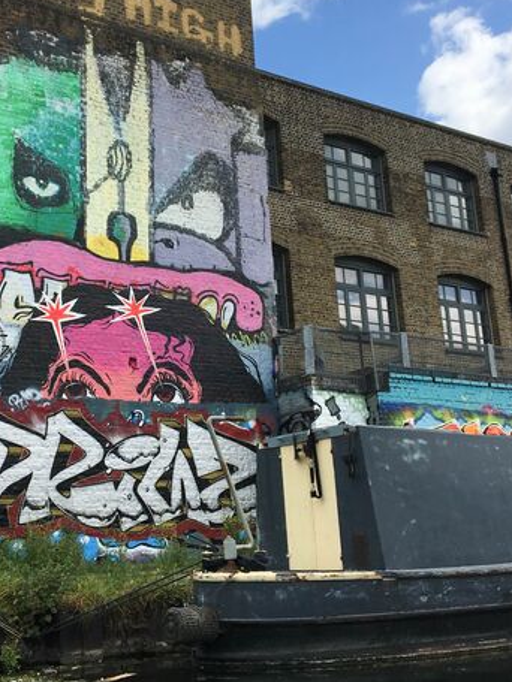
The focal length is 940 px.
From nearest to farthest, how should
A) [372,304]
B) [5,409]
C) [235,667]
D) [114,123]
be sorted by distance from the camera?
[235,667] → [5,409] → [114,123] → [372,304]

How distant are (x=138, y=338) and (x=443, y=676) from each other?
7.40 metres

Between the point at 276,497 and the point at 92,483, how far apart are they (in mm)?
3199

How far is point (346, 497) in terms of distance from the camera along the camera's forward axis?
1179 cm

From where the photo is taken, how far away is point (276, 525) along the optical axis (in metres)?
12.7

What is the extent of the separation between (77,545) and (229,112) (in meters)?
8.78

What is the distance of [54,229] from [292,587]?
285 inches

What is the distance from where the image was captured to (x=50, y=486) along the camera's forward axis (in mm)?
13955

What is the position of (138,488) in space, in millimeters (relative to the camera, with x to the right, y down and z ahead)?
(-1844, 2304, 14830)

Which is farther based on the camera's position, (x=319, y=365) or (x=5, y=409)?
(x=319, y=365)

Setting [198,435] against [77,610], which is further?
[198,435]

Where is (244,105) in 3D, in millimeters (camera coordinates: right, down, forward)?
(-215, -4597, 18201)

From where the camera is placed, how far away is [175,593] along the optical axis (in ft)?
39.5

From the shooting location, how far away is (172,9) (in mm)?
17571

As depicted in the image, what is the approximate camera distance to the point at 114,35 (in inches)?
651

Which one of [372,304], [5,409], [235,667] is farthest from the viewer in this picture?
[372,304]

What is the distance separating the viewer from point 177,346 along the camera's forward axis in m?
16.0

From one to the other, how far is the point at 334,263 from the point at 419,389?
3.83m

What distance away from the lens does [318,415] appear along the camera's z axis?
16.0 metres

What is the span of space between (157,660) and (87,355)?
202 inches

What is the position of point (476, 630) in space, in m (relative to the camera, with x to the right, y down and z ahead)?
(2.62, 3.45, 11.70)

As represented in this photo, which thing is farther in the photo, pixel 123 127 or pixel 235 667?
pixel 123 127

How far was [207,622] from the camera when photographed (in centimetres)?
1073
